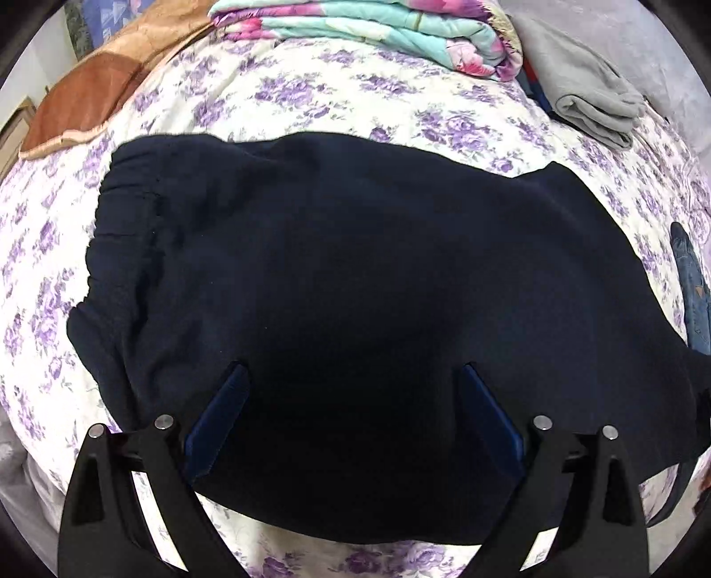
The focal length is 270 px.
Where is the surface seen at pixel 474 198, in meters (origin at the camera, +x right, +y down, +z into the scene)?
(0.061, -0.048, 0.123)

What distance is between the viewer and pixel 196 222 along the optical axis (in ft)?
0.366

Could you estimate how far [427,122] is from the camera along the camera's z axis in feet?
0.646

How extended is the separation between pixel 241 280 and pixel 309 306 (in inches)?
1.26

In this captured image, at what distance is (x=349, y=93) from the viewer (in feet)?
0.666

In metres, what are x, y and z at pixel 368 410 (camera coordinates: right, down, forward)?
(0.006, 0.047, 0.101)

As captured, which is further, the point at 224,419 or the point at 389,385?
the point at 389,385

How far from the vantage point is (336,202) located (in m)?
0.115

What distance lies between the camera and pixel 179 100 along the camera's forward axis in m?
0.178

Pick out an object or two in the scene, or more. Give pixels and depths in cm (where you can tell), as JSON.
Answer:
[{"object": "folded floral quilt", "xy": [378, 31]}, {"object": "floral bed sheet", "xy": [311, 102], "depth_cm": 19.5}, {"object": "brown cushion", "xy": [89, 93]}]

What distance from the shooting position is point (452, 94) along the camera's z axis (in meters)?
0.217

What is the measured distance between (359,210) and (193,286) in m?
0.082

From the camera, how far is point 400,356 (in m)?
0.106

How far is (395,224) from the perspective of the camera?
0.377 feet

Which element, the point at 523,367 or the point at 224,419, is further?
the point at 523,367

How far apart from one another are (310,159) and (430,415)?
4.97 inches

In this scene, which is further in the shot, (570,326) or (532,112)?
(532,112)

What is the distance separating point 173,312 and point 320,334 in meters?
0.069
